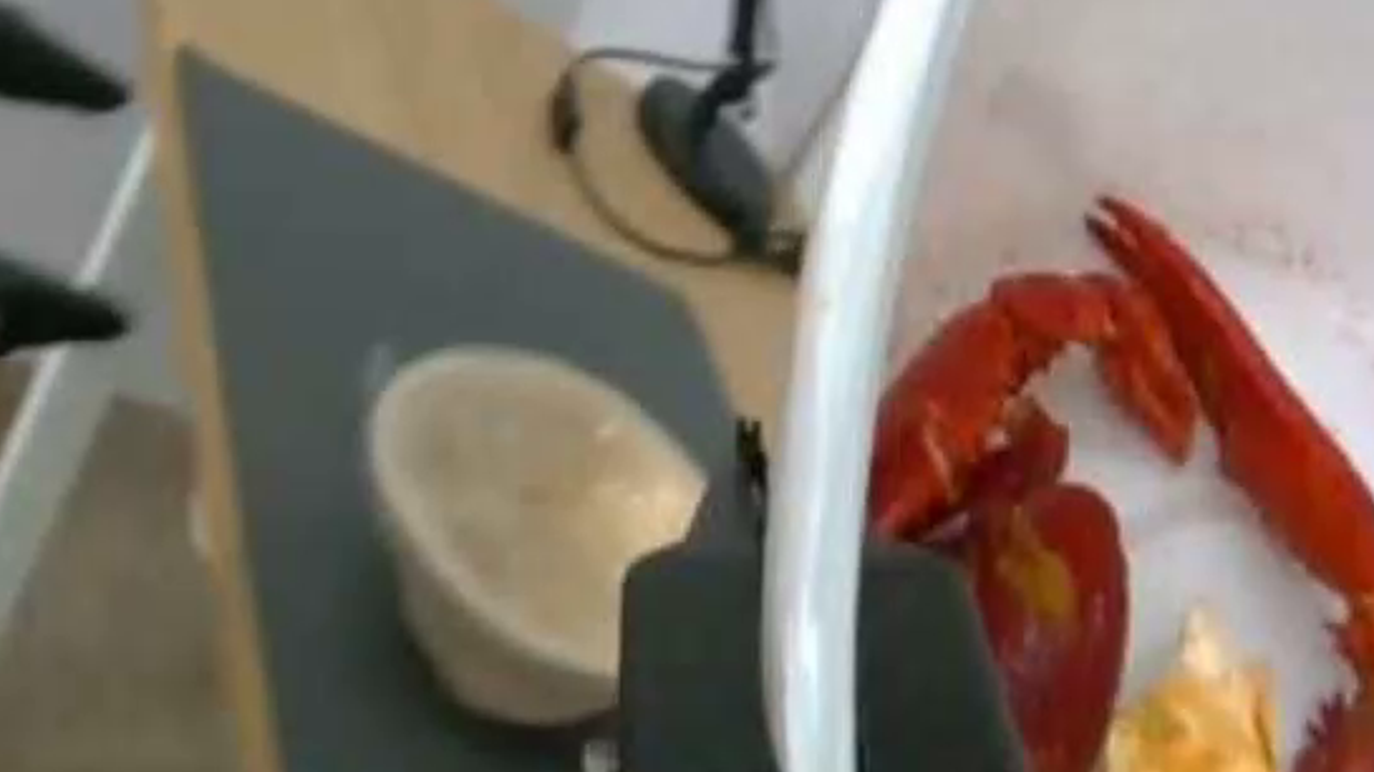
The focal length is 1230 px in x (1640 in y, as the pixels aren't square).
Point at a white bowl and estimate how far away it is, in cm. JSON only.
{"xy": [523, 475], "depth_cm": 60.2}
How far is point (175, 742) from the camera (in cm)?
134.8
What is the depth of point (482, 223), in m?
0.805
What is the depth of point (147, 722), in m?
1.337
